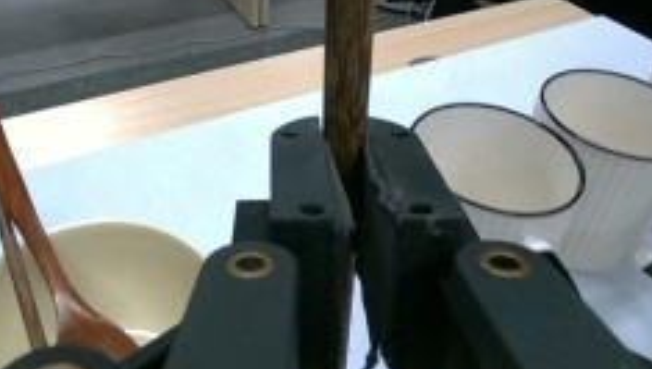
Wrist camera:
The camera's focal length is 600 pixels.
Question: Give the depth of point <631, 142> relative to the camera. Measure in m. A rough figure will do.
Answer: around 0.38 meters

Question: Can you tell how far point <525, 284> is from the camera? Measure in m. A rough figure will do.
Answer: around 0.07 meters

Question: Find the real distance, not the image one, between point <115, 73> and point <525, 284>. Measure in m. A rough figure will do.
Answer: around 1.76 meters

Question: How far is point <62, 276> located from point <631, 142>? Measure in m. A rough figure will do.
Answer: around 0.33 meters

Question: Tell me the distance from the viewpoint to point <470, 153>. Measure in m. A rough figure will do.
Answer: around 0.35 meters

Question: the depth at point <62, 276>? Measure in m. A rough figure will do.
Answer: around 0.27 meters

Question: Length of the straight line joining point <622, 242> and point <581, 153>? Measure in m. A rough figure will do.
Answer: around 0.07 meters

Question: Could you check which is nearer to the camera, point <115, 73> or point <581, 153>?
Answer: point <581, 153>

